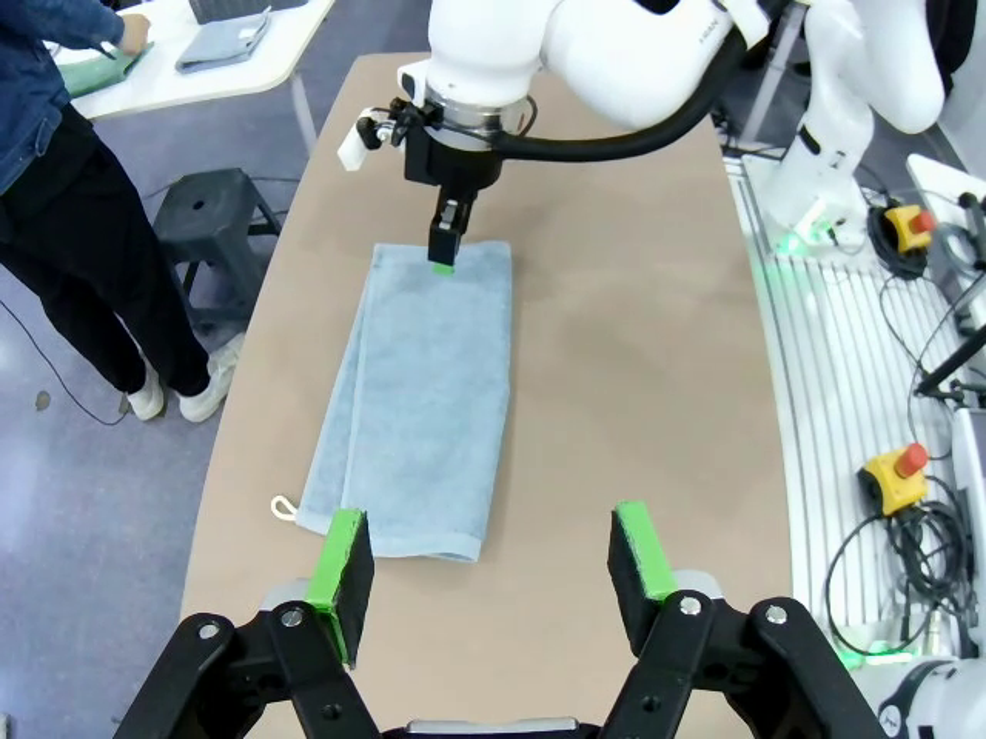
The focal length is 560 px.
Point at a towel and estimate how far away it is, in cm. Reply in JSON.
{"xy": [415, 404], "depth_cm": 56.1}
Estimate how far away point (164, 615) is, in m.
1.247
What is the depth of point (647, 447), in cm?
54.4
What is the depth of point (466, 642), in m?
0.460
